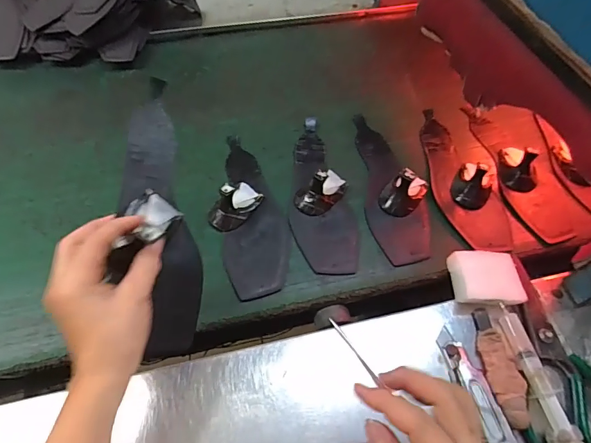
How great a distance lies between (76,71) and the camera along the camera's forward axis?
684mm

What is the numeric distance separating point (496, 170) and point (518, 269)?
182 millimetres

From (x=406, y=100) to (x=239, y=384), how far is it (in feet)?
1.695

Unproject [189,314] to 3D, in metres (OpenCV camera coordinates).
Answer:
(-0.103, 0.090, 0.388)

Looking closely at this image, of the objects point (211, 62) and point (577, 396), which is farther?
point (211, 62)

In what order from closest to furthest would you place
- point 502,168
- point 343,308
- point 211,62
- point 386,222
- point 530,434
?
point 530,434 < point 343,308 < point 386,222 < point 502,168 < point 211,62

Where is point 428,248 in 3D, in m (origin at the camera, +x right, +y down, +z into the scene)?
(0.167, 0.034, 0.501)

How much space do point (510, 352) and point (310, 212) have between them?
0.276 m

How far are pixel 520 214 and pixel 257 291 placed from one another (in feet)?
1.193

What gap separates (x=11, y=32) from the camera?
67.6 cm

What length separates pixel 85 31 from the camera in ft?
2.106

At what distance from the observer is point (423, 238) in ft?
1.685

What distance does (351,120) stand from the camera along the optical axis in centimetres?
63.3

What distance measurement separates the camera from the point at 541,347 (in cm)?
41.1

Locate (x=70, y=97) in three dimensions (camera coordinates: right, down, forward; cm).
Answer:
(-37.0, -20.5, 65.7)

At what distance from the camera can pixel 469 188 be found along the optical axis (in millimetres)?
539

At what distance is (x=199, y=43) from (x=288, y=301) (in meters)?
0.537

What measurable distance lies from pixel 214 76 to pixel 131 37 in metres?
0.158

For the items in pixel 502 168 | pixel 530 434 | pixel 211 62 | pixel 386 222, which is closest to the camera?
pixel 530 434

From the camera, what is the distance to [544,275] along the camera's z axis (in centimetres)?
47.3

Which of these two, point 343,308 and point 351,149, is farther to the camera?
point 351,149

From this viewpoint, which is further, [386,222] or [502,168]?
[502,168]

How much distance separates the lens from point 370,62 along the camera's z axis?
2.396 feet
